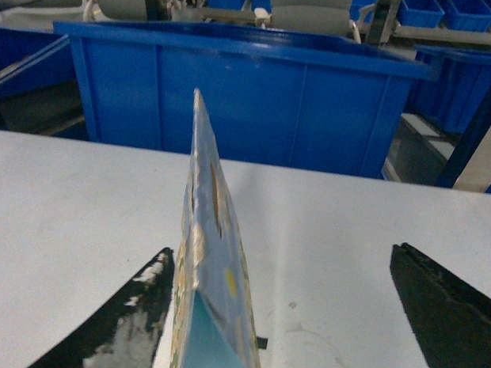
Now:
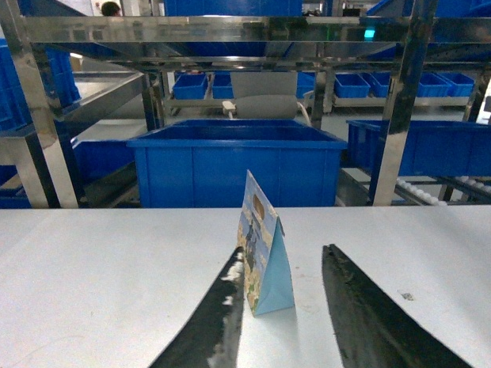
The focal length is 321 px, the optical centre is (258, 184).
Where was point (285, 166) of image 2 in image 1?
[311, 98]
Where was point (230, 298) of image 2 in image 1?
on the gripper
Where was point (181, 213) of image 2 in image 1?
[127, 156]
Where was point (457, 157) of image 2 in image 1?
out of view
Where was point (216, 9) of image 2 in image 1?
out of view
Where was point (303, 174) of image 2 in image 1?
[341, 115]
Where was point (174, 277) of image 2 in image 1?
[51, 289]
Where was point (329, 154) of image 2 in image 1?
[393, 86]
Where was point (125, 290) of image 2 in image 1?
out of view
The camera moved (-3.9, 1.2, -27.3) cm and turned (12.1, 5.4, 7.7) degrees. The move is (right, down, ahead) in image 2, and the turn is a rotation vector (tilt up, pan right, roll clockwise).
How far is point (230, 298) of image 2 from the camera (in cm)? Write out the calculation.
Match in image 1: it moves with the camera, so can't triangulate
Depth ~ 7.3 cm
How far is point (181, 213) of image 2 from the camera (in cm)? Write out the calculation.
Match in image 1: (127, 156)
Lens distortion: small
With the camera's turn undone = (127, 156) rotated by (-12.1, -5.4, -7.7) degrees = (91, 245)
Shift in x = 91 - 181 = -90 px
Pixels from centre = 91 - 258 = -167 px
Depth = (focal length * move right - pixels from centre * move ahead) / shift = (321 * (-3.9) - (-167) * (-27.3)) / (-90) = (-1251.9 - 4559.1) / (-90) = -5811 / (-90) = 64.6 cm
